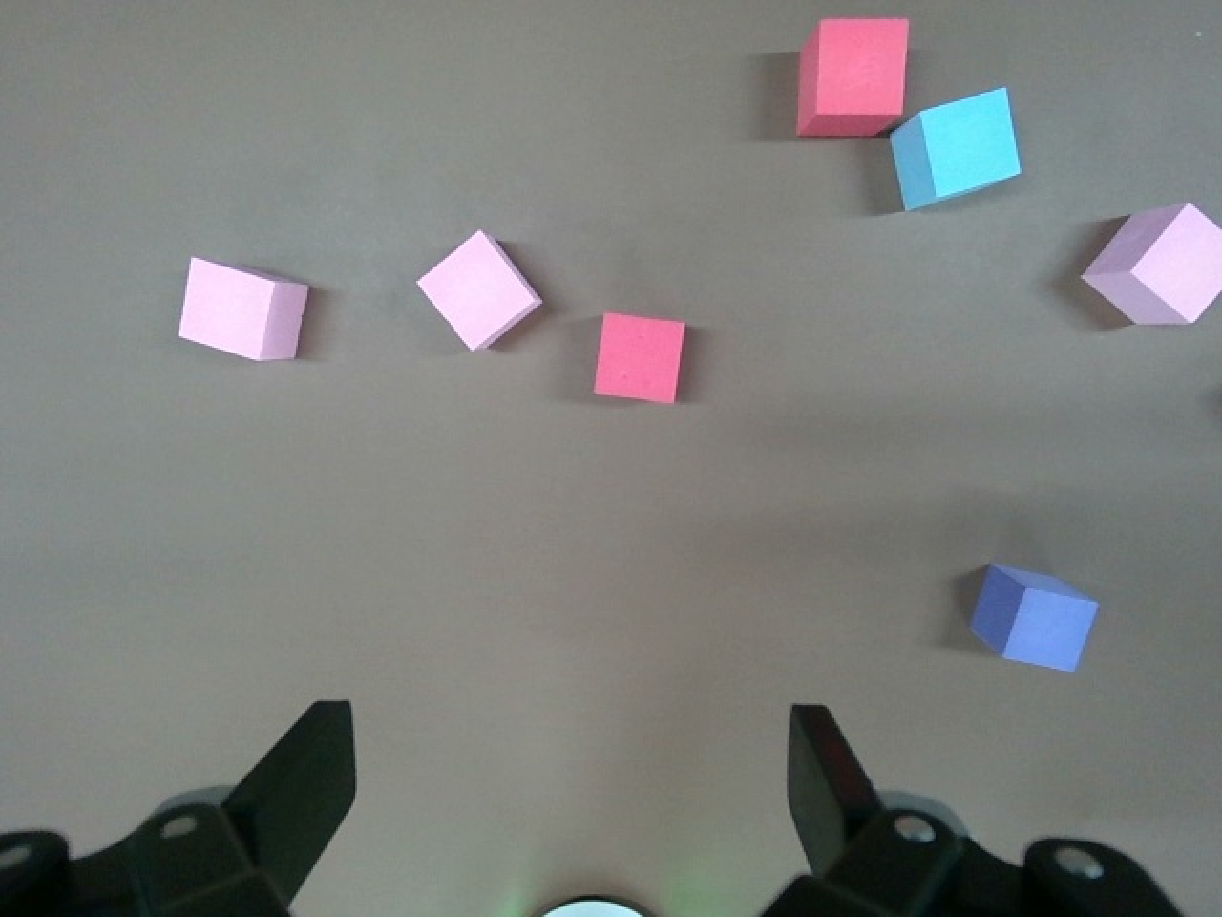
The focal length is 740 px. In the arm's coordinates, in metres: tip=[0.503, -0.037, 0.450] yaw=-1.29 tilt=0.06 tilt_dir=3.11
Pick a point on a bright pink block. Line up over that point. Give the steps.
Bright pink block: pixel (642, 348)
Going straight down, the gripper lands at: (615, 461)
Error right in the image ≈ 0.022 m
Error up in the image ≈ 0.092 m
Image right, in the arm's axes = (cos(yaw), sin(yaw)) = (cos(-1.29), sin(-1.29)) = (0.277, -0.961)
Image up, in the arm's axes = (-sin(yaw), cos(yaw)) = (0.961, 0.277)
Move = error right × image right + error up × image up = 0.022 × (0.277, -0.961) + 0.092 × (0.961, 0.277) = (0.095, 0.004) m
Goal = tip + move = (0.503, -0.037) + (0.095, 0.004) = (0.598, -0.033) m
Length of the move = √(0.095² + 0.004²) = 0.095 m
Lined up before the move (within 0.02 m)? 0.095 ≥ 0.02, so no
